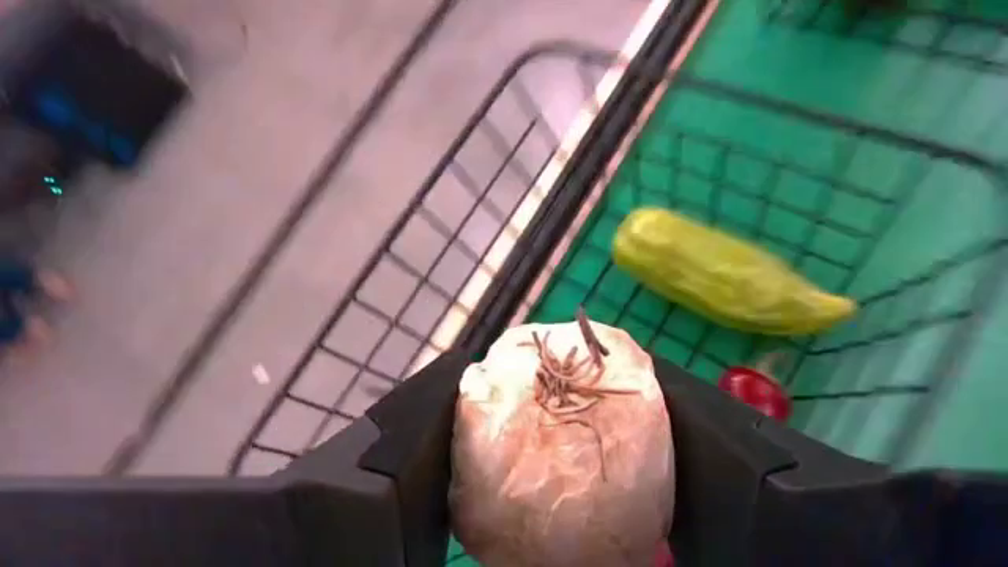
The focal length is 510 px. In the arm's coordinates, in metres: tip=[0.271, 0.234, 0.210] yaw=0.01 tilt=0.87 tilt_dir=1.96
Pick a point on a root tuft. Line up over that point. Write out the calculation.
Root tuft: at (563, 375)
Where the gripper would land: (554, 377)
Gap right in the picture ≈ 0.010 m
Gap up in the picture ≈ -0.006 m
Picture right, in the arm's axes = (cos(yaw), sin(yaw)) = (cos(0.01), sin(0.01)) = (1.000, 0.010)
Picture up, in the arm's axes = (-sin(yaw), cos(yaw)) = (-0.010, 1.000)
Move = gap right × picture right + gap up × picture up = 0.010 × (1.000, 0.010) + (-0.006) × (-0.010, 1.000) = (0.010, -0.006) m
Target = tip + move = (0.271, 0.234) + (0.010, -0.006) = (0.281, 0.228) m
Length of the move = √(0.010² + (-0.006)²) = 0.012 m
Already lined up (within 0.02 m)? 0.012 < 0.02, so yes
